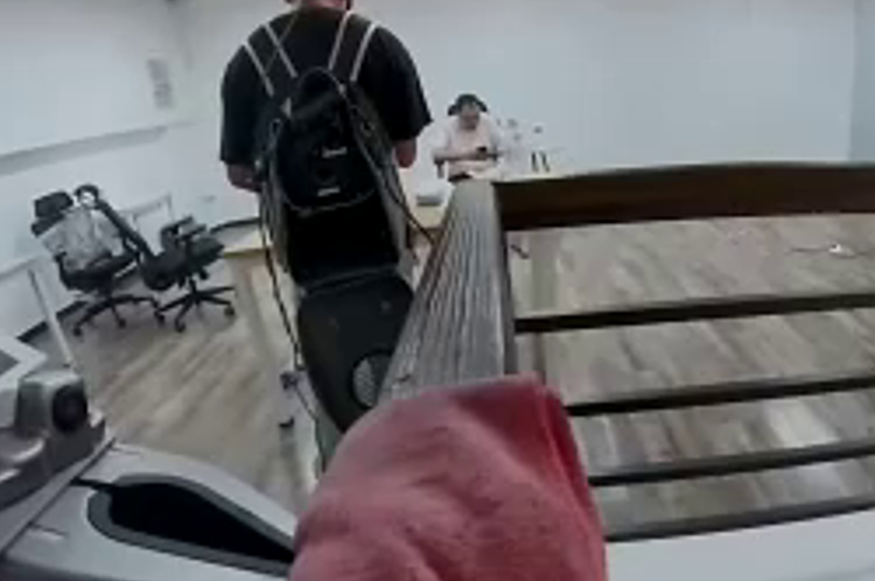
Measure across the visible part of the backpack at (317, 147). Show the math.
Real span ≈ 27.8 cm
Opposite edges: (258, 157), (383, 137)
Span in pixels = √((383 - 258)² + (157 - 137)²) = 127 px
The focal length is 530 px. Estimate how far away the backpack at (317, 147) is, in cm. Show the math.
Distance = focal length × real span / span in pixels = 530 × 27.8 / 127 = 116.0 cm
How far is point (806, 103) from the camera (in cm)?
493.7
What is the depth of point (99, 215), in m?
3.525
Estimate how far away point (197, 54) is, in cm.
504.3
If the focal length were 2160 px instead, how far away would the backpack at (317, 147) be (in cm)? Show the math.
Distance = focal length × real span / span in pixels = 2160 × 27.8 / 127 = 472.8 cm
